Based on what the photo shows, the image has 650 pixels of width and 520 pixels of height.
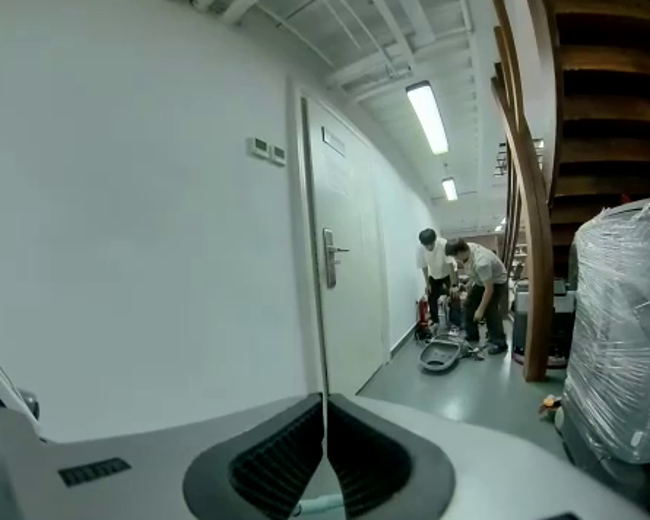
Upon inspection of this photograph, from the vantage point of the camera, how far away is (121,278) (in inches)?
19.23

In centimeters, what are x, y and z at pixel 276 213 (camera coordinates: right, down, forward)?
(-22.7, -22.0, 103.2)

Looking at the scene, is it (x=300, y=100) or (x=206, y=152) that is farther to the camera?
(x=300, y=100)

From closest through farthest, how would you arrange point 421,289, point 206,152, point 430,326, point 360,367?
1. point 206,152
2. point 360,367
3. point 430,326
4. point 421,289

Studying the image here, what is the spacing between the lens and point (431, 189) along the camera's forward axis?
171.77 inches

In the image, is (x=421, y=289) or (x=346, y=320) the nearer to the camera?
(x=346, y=320)

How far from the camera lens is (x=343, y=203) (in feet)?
5.06

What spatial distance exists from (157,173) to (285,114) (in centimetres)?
84.2

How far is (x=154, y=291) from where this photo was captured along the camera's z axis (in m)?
0.56

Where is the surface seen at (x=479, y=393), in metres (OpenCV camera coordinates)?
(1.130, 0.940, 1.240)

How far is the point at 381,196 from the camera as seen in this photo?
88.07 inches

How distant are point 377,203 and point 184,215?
1763 millimetres

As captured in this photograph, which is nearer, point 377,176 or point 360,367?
point 360,367

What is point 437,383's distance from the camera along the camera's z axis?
150.7 cm

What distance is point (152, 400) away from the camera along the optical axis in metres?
0.49

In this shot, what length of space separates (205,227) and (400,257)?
7.587ft

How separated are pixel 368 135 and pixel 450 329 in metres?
2.60

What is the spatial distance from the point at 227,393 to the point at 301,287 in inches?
23.99

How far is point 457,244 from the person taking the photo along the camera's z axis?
2.04m

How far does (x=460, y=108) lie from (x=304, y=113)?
2176mm

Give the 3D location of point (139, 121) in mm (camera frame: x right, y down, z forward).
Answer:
(-599, -468, 539)

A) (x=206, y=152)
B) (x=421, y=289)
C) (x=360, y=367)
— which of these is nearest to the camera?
(x=206, y=152)

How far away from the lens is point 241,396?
2.514 feet
